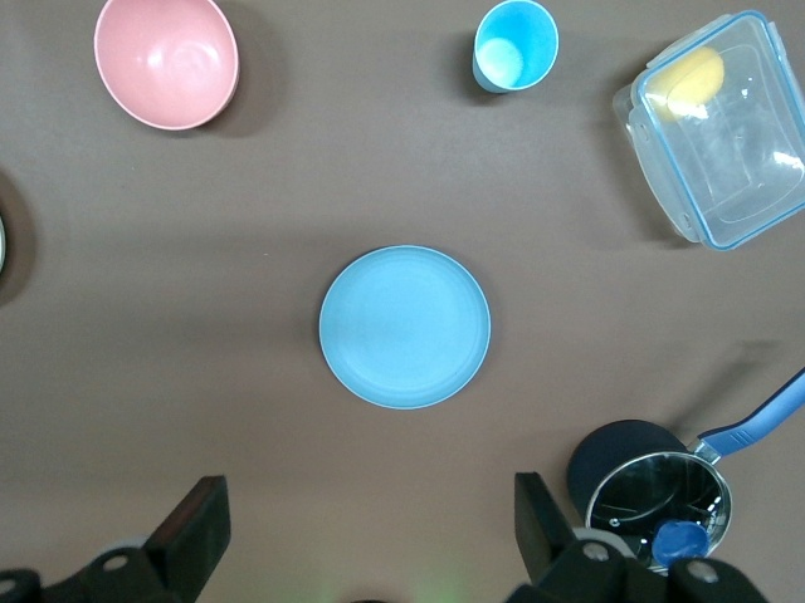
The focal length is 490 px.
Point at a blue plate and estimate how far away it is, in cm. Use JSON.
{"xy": [404, 323], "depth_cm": 58.7}
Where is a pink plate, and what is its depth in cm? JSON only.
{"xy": [166, 53], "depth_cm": 49.7}
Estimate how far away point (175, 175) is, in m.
0.54
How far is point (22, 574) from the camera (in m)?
0.10
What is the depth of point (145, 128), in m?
0.53
